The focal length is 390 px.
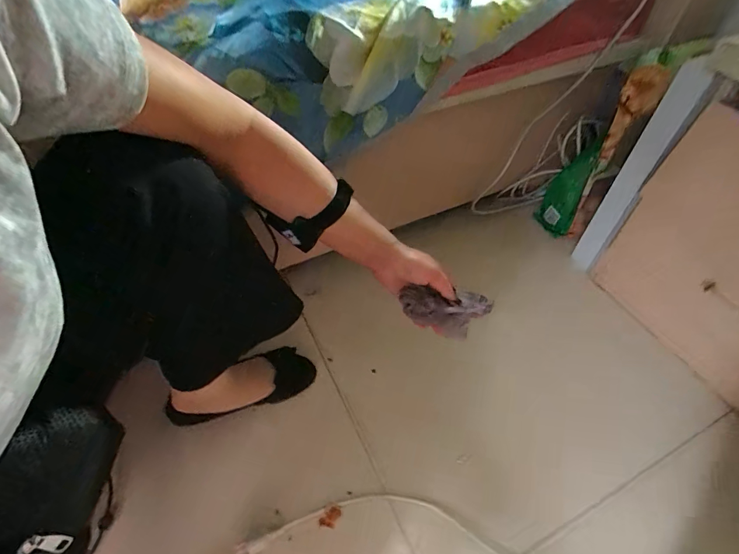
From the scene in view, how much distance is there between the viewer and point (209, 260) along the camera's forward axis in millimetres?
431

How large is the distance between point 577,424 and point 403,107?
2.453 feet

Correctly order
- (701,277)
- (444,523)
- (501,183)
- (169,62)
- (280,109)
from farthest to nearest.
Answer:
(501,183), (701,277), (444,523), (280,109), (169,62)

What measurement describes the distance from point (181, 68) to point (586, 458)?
3.046ft

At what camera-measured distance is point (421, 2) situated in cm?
50.2

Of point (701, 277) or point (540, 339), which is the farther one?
point (540, 339)

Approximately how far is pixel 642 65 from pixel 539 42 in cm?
15.8

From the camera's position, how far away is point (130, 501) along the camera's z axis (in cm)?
55.8

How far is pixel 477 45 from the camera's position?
54.6 centimetres

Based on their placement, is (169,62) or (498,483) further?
(498,483)

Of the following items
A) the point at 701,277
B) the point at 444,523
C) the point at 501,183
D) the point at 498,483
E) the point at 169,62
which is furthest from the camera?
the point at 501,183

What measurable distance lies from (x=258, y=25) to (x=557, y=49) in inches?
17.90

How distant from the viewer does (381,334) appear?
2.495 feet

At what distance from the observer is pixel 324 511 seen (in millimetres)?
561

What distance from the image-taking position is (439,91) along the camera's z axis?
22.02 inches

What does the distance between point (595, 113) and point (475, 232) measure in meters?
0.34

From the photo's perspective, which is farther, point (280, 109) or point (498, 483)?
point (498, 483)

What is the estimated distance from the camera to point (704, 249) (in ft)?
1.94

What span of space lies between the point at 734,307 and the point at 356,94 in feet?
2.09

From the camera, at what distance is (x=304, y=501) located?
22.43 inches

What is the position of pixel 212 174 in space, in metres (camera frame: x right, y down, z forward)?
(-0.144, -0.094, 0.356)

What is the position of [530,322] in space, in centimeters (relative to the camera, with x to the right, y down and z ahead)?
(38.8, 11.0, 93.4)

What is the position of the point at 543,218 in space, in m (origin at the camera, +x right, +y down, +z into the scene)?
(0.387, -0.129, 0.866)
